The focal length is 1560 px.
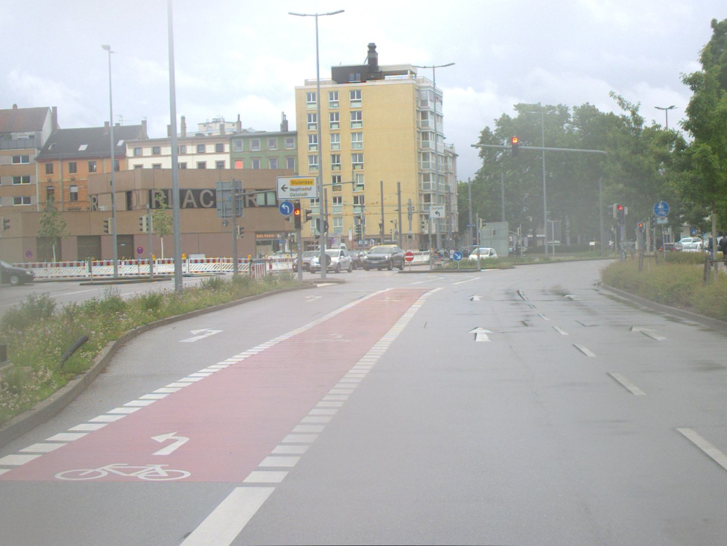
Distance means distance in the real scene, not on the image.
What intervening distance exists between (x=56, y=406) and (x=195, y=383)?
386 centimetres

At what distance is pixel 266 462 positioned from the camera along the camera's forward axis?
36.8 feet

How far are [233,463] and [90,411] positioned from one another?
403 centimetres

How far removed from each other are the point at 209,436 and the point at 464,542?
16.9 feet

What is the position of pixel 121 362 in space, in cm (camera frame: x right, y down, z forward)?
(-323, 119, 2084)

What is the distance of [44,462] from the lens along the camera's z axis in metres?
11.3

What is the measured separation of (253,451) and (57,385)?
504cm

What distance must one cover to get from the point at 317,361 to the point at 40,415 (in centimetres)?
823

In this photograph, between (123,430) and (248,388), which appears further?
(248,388)

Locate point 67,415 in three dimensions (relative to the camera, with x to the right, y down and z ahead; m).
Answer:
(-2.74, 1.31, 14.41)

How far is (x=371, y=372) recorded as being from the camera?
64.4 feet

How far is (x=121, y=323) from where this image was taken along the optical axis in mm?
26124

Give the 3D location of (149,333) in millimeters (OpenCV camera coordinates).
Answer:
(-3868, 1084, 28183)

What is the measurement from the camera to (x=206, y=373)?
64.0 feet

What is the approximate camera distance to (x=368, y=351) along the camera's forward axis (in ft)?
77.3

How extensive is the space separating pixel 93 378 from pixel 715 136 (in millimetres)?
21560

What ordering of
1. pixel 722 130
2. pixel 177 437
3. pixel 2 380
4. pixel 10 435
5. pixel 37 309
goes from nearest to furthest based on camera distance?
pixel 10 435
pixel 177 437
pixel 2 380
pixel 37 309
pixel 722 130

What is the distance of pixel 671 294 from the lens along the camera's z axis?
133 ft

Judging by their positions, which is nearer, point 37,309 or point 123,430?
point 123,430

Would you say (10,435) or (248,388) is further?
(248,388)

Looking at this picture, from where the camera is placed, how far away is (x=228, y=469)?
10.9 m

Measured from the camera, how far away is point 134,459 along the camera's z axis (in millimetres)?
11407

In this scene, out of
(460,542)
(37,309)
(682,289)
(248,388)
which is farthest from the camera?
(682,289)
